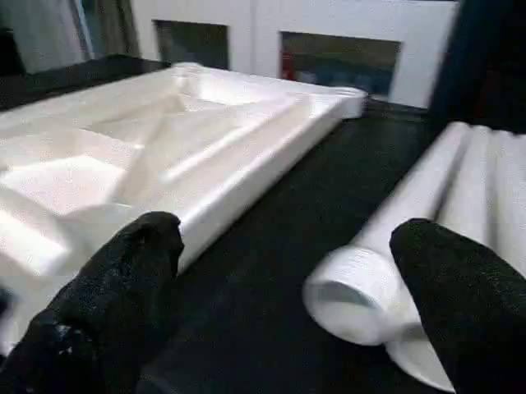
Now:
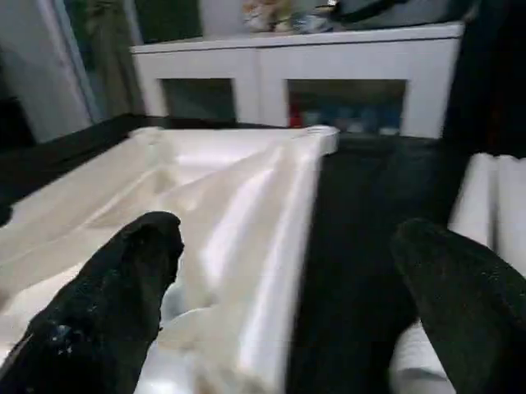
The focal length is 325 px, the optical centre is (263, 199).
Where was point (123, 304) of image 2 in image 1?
on the gripper
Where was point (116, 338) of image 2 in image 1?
on the gripper
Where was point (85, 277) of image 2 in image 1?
on the gripper
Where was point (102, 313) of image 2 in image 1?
on the gripper
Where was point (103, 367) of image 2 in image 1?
on the gripper
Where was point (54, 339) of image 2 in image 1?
on the gripper
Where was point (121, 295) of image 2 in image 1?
on the gripper
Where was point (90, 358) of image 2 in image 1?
on the gripper
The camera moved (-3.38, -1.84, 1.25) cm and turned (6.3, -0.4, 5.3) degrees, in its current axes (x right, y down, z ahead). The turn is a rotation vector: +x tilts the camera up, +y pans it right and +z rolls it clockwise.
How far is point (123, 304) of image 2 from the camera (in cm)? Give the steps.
Same point in image 1: it moves with the camera, so can't triangulate
Depth ≈ 6.6 cm
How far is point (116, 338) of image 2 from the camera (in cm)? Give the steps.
Same point in image 1: it moves with the camera, so can't triangulate
Depth ≈ 6.4 cm
